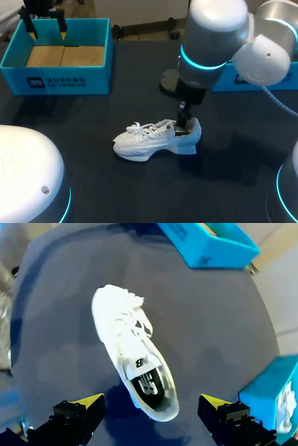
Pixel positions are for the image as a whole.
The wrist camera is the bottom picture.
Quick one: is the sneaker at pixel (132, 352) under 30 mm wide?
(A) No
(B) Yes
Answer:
A
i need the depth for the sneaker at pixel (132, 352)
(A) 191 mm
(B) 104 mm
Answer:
A
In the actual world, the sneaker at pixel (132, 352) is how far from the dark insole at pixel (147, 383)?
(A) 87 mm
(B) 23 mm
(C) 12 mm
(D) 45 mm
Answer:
A
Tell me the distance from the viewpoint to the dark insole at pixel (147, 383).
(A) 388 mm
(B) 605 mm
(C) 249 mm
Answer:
C
